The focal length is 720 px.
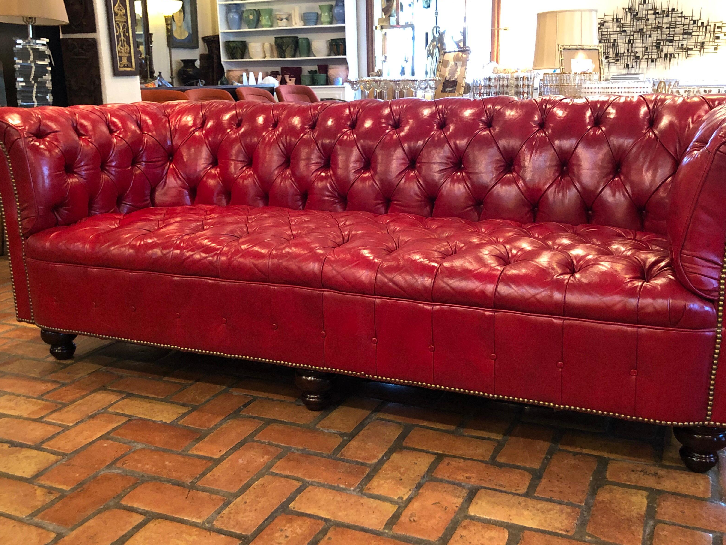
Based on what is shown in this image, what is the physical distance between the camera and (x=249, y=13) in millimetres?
10004

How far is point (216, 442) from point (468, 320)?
0.81 m

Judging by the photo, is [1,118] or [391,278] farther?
[1,118]

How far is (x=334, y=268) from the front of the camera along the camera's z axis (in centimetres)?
213

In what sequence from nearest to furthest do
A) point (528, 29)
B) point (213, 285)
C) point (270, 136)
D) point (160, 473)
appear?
point (160, 473)
point (213, 285)
point (270, 136)
point (528, 29)

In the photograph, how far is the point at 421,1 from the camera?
9493mm

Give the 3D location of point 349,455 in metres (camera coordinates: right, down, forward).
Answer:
(-0.04, 0.51, 2.02)

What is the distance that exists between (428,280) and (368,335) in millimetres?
260

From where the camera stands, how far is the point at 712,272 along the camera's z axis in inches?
68.7

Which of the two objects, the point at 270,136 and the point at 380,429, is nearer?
the point at 380,429

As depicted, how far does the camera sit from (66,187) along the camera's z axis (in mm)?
2725

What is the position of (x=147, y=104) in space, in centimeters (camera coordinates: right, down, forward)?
(-95, -74, 323)

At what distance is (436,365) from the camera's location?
2.05 metres

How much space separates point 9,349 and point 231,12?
807cm

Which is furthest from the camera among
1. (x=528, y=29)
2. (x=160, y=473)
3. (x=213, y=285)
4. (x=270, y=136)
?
(x=528, y=29)

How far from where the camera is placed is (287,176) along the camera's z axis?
2959 millimetres

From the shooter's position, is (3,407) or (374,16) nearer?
(3,407)

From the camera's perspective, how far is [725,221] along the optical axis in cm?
172

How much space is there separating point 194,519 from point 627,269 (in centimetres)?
126

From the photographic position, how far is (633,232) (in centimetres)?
236

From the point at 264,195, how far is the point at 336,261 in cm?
98

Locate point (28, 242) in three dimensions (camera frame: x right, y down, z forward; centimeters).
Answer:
(-121, -11, 266)

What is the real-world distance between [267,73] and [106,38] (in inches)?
177
